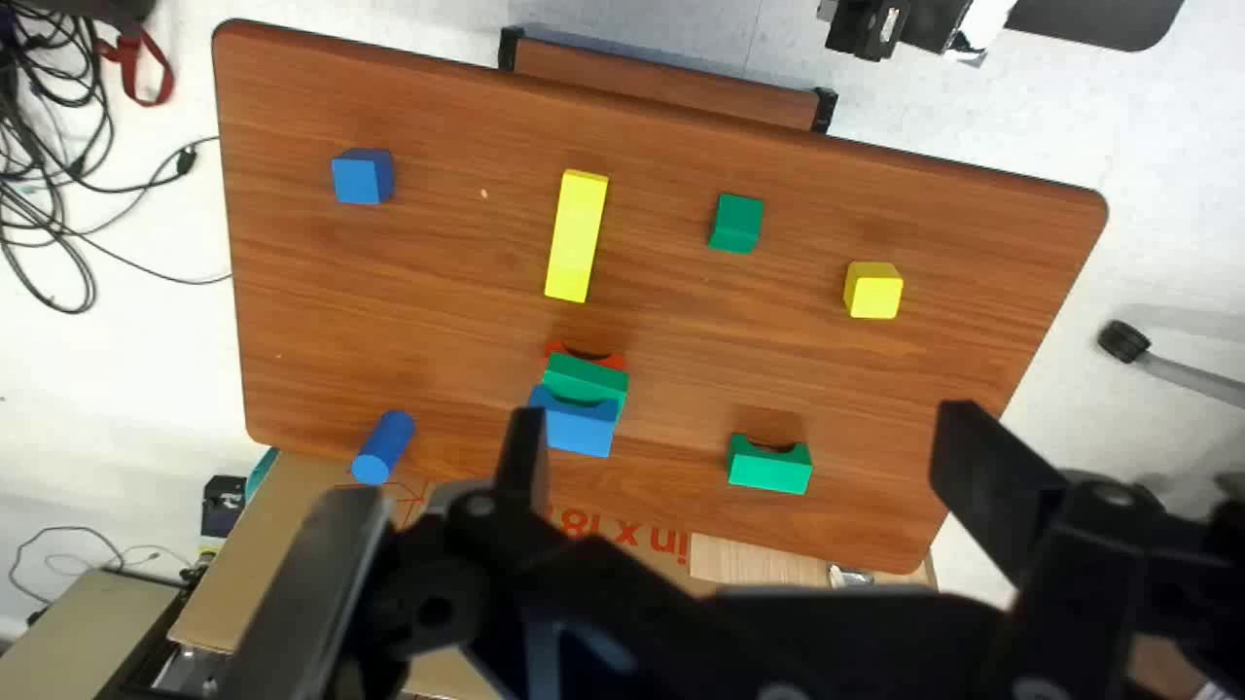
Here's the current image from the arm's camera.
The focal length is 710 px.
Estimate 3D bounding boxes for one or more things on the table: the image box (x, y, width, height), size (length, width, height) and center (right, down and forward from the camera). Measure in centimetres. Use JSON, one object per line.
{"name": "blue cube", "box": [332, 149, 62, 56], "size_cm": [3.0, 2.9, 3.3], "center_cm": [-16.8, -11.7, 47.1]}
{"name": "green cube", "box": [709, 193, 55, 61], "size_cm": [3.2, 2.9, 2.1], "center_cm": [7.6, -8.3, 47.2]}
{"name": "yellow cube", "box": [844, 262, 59, 57], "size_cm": [3.3, 3.0, 3.0], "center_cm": [16.7, -4.2, 48.1]}
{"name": "green cube", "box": [728, 434, 84, 61], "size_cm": [6.1, 3.3, 3.1], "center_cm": [11.3, 8.5, 55.5]}
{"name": "blue cylinder", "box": [351, 410, 64, 75], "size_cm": [3.0, 2.7, 6.1], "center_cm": [-18.5, 7.4, 56.1]}

